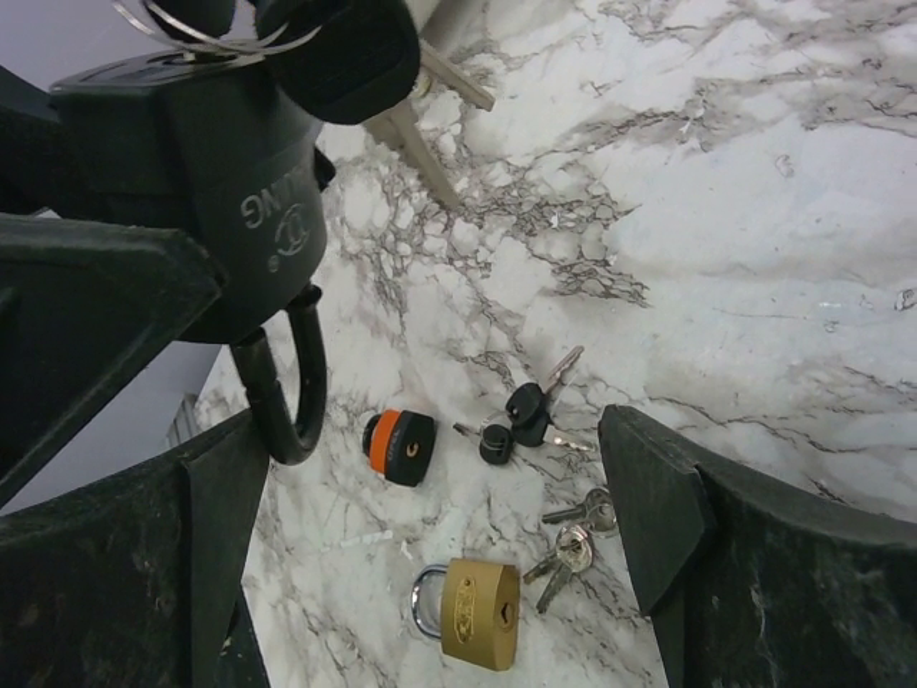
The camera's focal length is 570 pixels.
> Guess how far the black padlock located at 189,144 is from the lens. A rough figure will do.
9 centimetres.
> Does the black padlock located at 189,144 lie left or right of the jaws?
Left.
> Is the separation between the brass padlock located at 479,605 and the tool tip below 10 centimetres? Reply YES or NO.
NO.
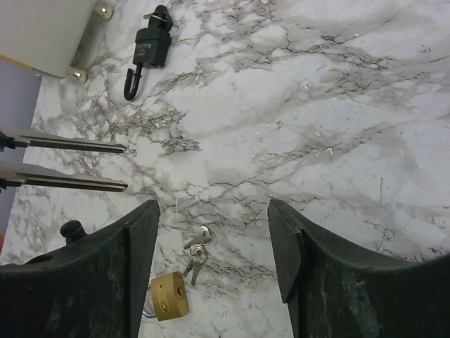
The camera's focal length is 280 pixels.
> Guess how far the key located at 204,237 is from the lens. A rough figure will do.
31 centimetres.
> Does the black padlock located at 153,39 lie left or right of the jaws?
Left.
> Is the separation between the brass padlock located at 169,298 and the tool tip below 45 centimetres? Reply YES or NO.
YES.
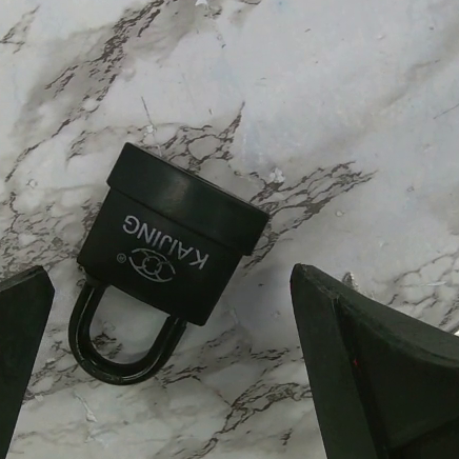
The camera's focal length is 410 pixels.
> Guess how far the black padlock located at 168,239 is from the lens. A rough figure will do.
14 centimetres.
